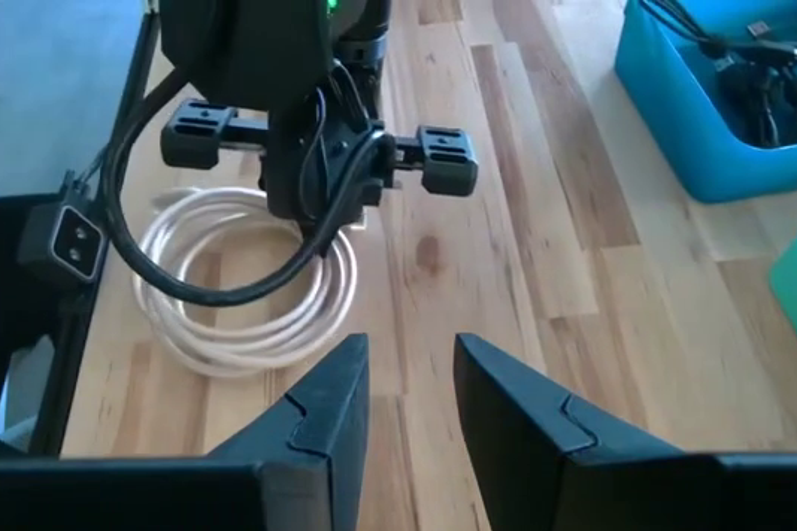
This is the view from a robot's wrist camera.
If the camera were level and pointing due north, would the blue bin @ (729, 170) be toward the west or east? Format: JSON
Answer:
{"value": "east"}
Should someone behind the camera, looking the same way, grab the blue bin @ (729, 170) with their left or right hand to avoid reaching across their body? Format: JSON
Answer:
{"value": "right"}
